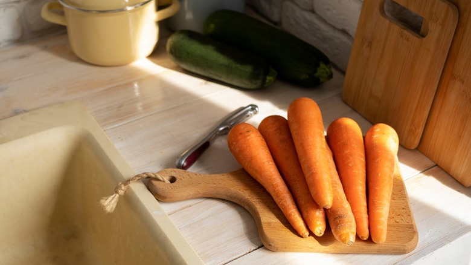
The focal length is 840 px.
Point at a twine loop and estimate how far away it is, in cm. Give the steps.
Location: (122, 189)
Edges: (101, 204), (156, 173)
Size in the image = √((156 - 101)² + (204 - 173)²) = 63 px
True size ≈ 8.6 cm
Depth = focal length · true size / size in the image = 840 · 8.6 / 63 = 114.7 cm
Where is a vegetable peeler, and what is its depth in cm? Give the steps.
Location: (214, 134)
Edges: (176, 166), (255, 104)
Size in the image = √((255 - 176)² + (166 - 104)²) = 100 px
True size ≈ 15.3 cm
Depth = focal length · true size / size in the image = 840 · 15.3 / 100 = 128.5 cm
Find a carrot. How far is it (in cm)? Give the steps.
Location: (351, 168)
Edges: (341, 118), (365, 239)
Size in the image = √((365 - 341)² + (239 - 118)²) = 123 px
True size ≈ 17.1 cm
Depth = focal length · true size / size in the image = 840 · 17.1 / 123 = 116.8 cm
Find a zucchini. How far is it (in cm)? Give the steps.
Location: (270, 47)
Edges: (209, 16), (331, 76)
Size in the image = √((331 - 209)² + (76 - 16)²) = 136 px
True size ≈ 22.9 cm
Depth = focal length · true size / size in the image = 840 · 22.9 / 136 = 141.4 cm
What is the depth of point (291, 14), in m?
1.56
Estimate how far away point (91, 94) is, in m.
1.38
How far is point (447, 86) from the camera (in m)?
1.18
